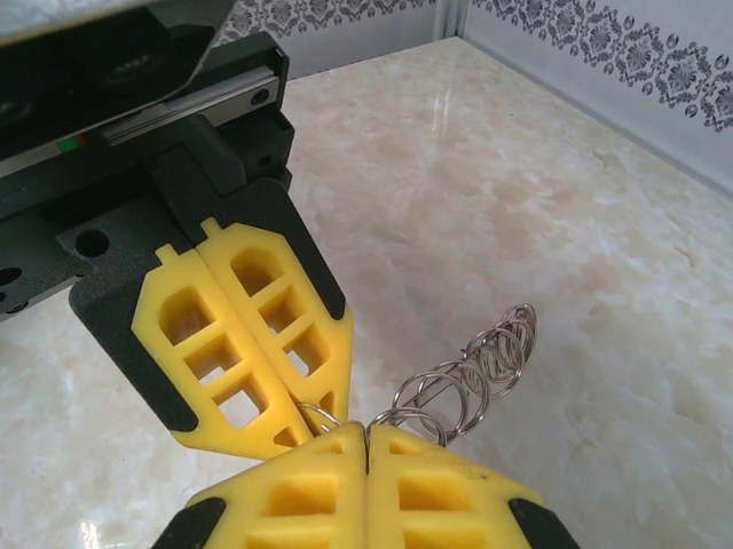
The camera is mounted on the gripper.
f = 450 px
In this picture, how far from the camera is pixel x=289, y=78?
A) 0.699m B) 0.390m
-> A
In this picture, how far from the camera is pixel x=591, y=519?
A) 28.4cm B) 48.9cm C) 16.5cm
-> A
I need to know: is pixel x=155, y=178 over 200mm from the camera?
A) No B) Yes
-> A
